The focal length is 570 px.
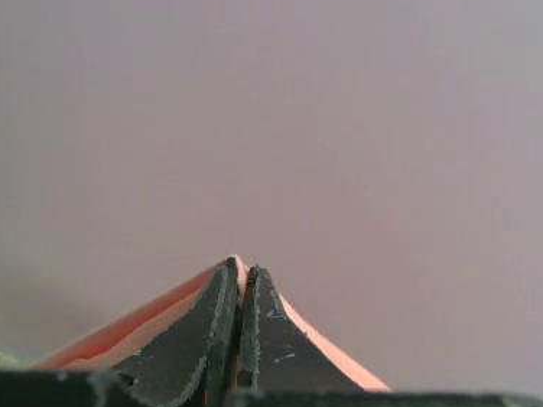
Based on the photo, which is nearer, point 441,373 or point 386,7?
point 386,7

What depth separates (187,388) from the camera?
0.230ft

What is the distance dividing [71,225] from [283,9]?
0.26 metres

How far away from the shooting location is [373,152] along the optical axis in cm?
41.1

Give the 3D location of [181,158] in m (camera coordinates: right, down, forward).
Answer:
(-0.066, -0.033, 0.414)

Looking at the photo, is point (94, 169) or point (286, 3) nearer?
point (286, 3)

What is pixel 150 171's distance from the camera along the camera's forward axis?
0.42 meters

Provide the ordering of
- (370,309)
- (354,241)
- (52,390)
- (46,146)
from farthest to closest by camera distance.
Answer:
(370,309)
(354,241)
(46,146)
(52,390)

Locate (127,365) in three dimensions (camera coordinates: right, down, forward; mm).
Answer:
(-21, 23, 81)

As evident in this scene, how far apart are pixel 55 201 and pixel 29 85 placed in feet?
0.36

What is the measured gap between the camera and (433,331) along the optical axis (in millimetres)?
589

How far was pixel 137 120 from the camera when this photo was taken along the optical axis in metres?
0.39

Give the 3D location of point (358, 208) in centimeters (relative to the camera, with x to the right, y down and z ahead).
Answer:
(7.0, 0.4, 45.4)

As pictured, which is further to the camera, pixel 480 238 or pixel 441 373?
pixel 441 373

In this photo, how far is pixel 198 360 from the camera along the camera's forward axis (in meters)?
0.08

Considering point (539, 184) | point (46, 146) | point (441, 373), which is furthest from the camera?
point (441, 373)

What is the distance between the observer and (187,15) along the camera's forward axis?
1.091 ft

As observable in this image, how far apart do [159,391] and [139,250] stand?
0.43 meters

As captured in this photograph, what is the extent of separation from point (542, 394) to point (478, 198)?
1.283ft

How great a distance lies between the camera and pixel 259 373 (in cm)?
7.9

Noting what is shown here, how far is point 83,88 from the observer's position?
0.37 m

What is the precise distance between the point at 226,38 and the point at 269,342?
0.28 metres

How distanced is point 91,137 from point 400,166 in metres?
0.23
